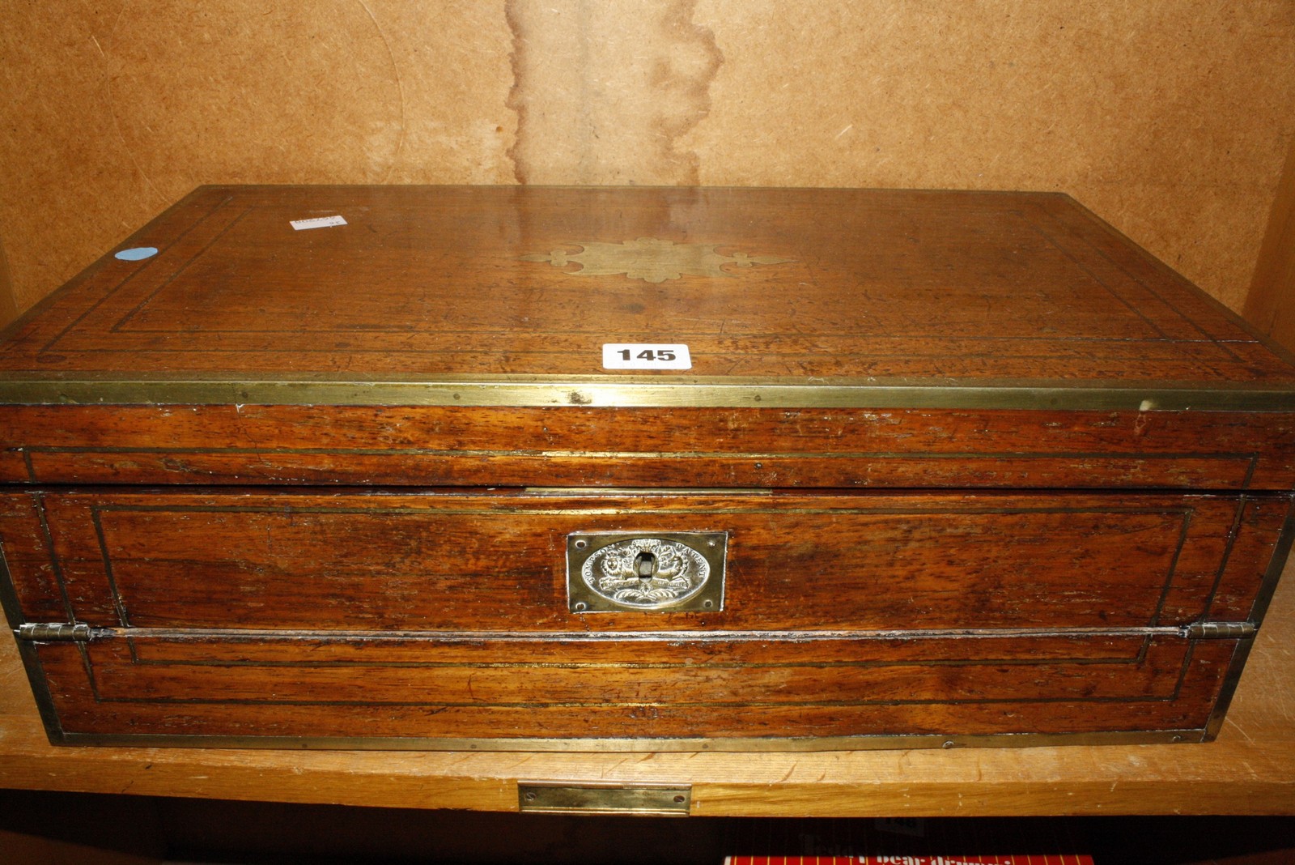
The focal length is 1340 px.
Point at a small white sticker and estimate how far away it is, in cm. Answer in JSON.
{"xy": [645, 356], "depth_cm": 56.7}
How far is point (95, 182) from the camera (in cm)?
77.0
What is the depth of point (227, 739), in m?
0.627
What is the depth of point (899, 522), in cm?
58.0
